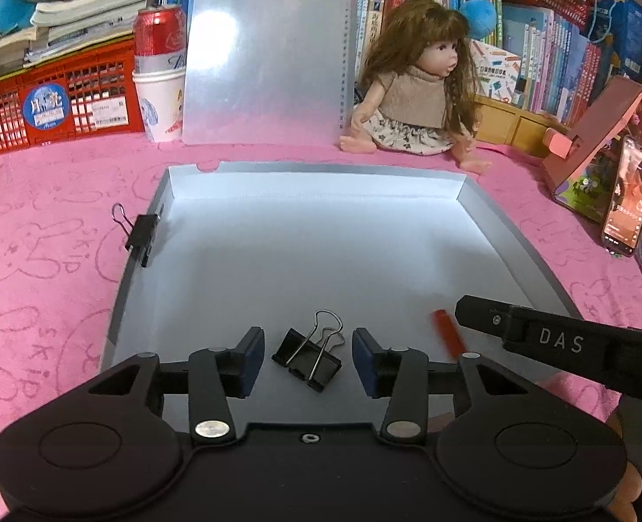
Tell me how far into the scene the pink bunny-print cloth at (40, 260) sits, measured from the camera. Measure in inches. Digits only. 8
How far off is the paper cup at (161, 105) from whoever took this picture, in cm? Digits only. 34
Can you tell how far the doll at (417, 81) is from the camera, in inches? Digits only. 15
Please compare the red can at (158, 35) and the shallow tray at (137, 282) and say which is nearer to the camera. shallow tray
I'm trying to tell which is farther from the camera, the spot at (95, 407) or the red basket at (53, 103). red basket at (53, 103)
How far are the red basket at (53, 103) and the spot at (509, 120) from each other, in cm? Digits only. 78
